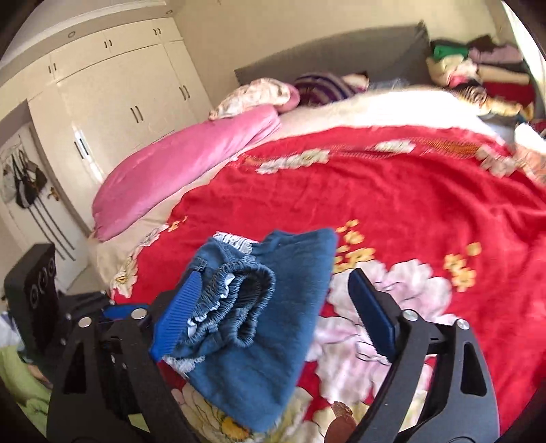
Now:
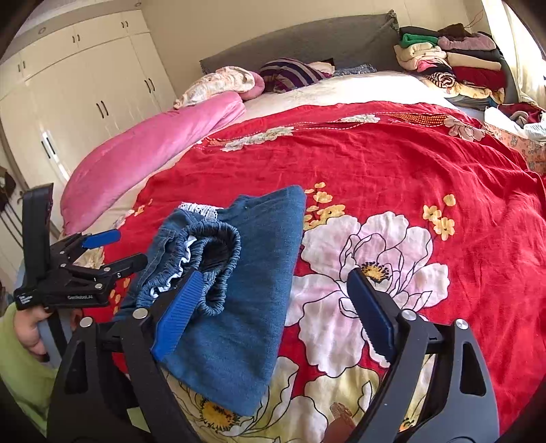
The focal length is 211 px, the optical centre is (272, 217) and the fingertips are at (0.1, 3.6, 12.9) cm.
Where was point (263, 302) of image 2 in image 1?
[288, 341]
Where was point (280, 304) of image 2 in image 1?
[303, 344]
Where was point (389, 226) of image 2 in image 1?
[413, 275]
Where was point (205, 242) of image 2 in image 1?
[241, 280]
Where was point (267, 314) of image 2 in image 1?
[291, 351]
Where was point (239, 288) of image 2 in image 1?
[268, 326]
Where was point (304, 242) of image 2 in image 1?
[331, 286]
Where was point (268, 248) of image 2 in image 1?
[297, 291]
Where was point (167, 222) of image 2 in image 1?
[201, 251]
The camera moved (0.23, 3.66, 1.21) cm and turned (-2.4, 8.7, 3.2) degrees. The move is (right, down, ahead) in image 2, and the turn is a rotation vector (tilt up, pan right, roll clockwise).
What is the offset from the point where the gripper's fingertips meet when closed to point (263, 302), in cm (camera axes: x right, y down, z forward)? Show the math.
Same point in image 1: (288, 341)
Lens distortion: too large to triangulate
Depth by eye ≈ 16.4 cm
Right of the camera ≈ -0.7 cm
Down from the camera ≈ 7.1 cm
Offset = (right, down, depth) - fingertips = (-0.7, 7.1, 16.4) - (0.1, 3.6, 12.9) = (-0.8, 3.5, 3.5) cm
Between the fingers? no
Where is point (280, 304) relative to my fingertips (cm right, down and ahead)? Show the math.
Same point in image 1: (303, 344)
Lens distortion: too large to triangulate
Depth by eye ≈ 16.0 cm
Right of the camera ≈ 0.7 cm
Down from the camera ≈ 7.1 cm
Offset = (right, down, depth) - fingertips = (0.7, 7.1, 16.0) - (0.1, 3.6, 12.9) = (0.6, 3.5, 3.1) cm
Between the fingers? no
